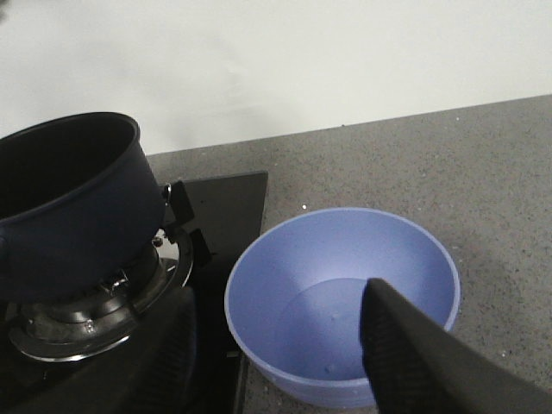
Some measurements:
How far must I translate sideways so my jaws align with the light blue bowl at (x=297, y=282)?

right: 0.7 inches

What distance separates the light blue bowl from the camera?
A) 4.8 inches B) 23.5 inches C) 8.2 inches D) 13.8 inches

D

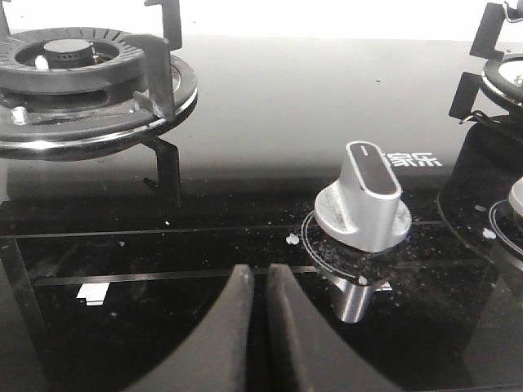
How far must I translate sideways so my jaws align with the knob at (x=360, y=210)?
A) left: 1.6 inches B) right: 1.6 inches

B

What distance separates the knob at (x=360, y=210) from the camera?
A) 6.5 inches B) 3.6 inches

A

